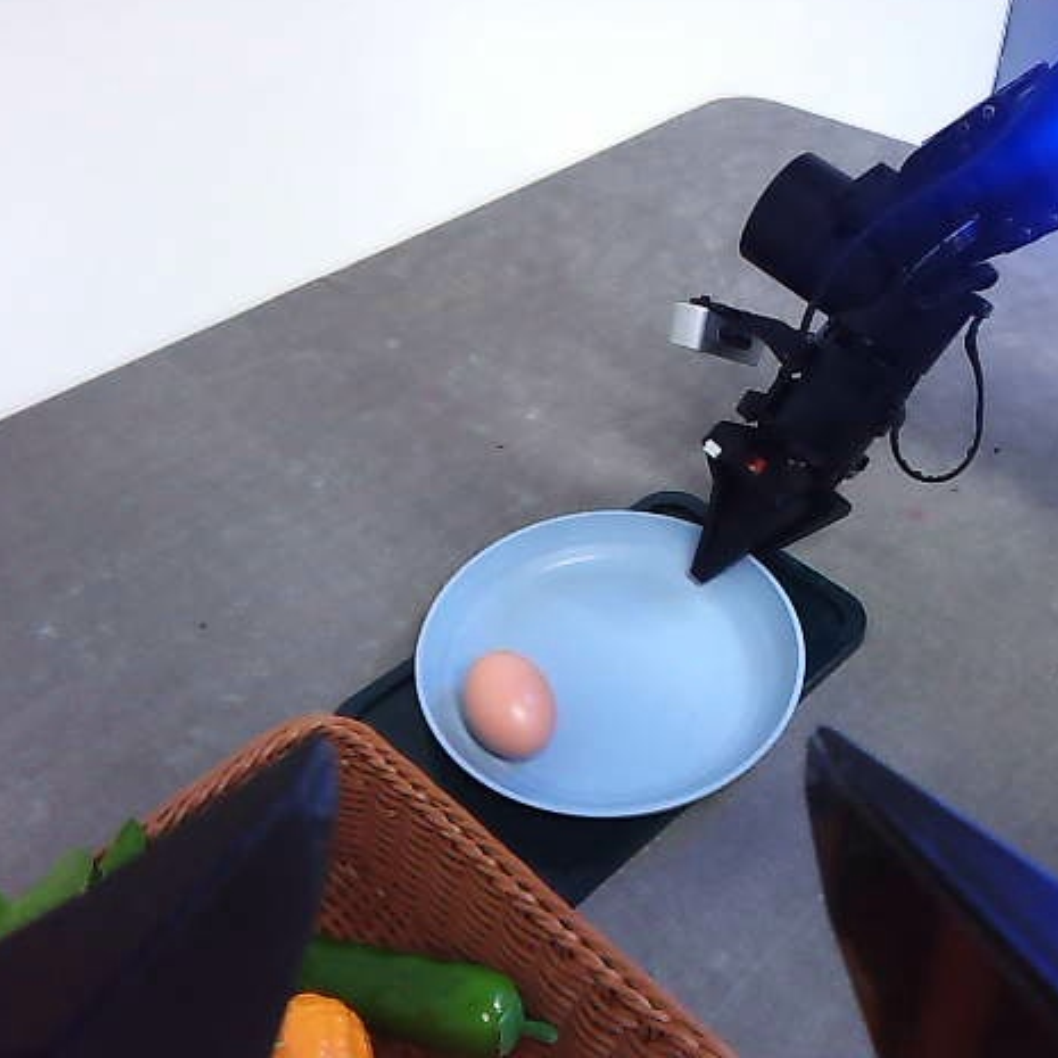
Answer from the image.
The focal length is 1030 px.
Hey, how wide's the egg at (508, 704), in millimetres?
roughly 55 mm
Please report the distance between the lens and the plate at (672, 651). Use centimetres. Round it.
Roughly 57 cm.
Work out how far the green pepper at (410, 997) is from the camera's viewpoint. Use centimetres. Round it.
I'd estimate 40 cm.
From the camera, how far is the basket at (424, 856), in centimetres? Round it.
Depth: 44 cm.
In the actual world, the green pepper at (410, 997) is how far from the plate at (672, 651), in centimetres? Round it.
Just about 23 cm.
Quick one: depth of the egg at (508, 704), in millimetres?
Looks like 504 mm.
